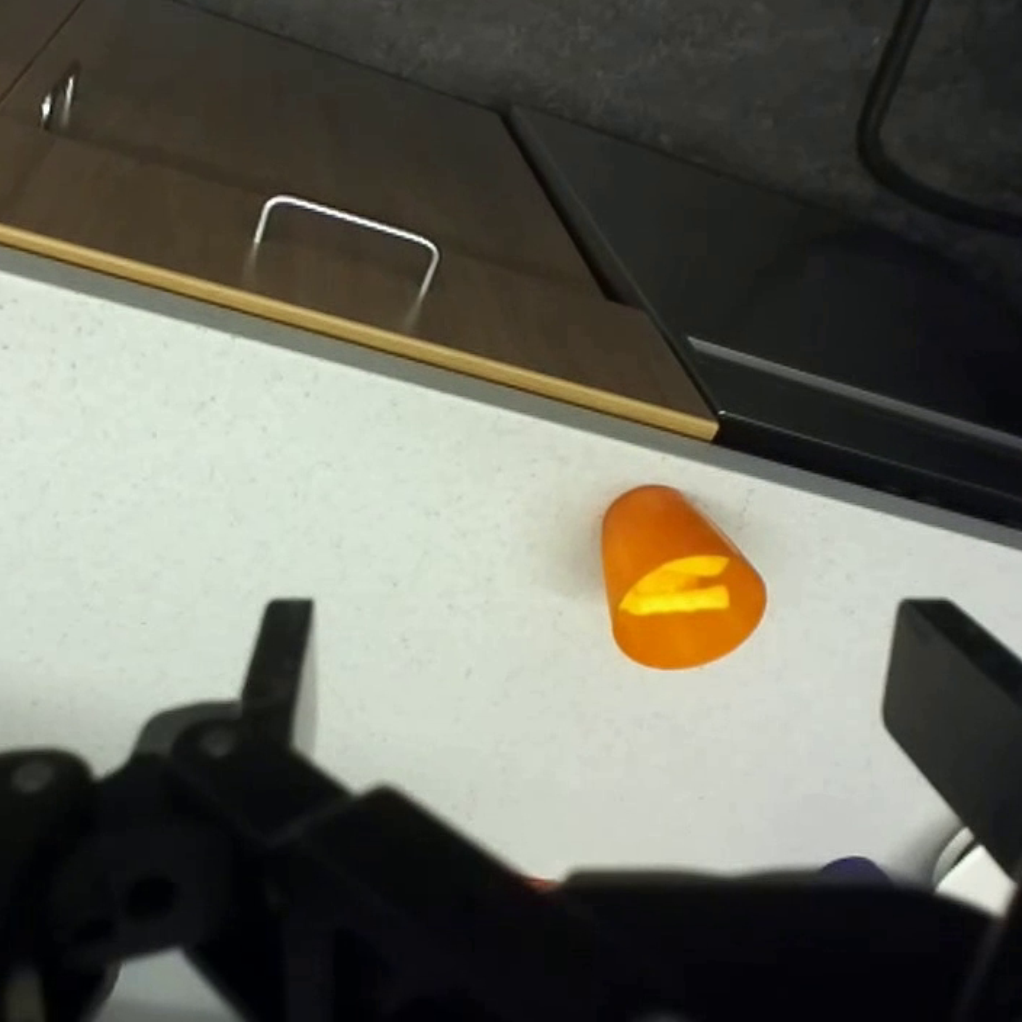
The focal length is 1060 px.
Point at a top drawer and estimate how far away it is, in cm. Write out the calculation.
Position in the image: (211, 97)
Opposite edges: (50, 44), (558, 218)
Span in the image = √((558 − 50)² + (218 − 44)²) = 537 px
Physical span ≈ 44.7 cm
Distance = focal length × physical span / span in the image = 1060 × 44.7 / 537 = 88.2 cm
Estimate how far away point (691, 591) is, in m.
0.528
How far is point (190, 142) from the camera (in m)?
0.773
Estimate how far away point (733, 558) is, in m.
0.528
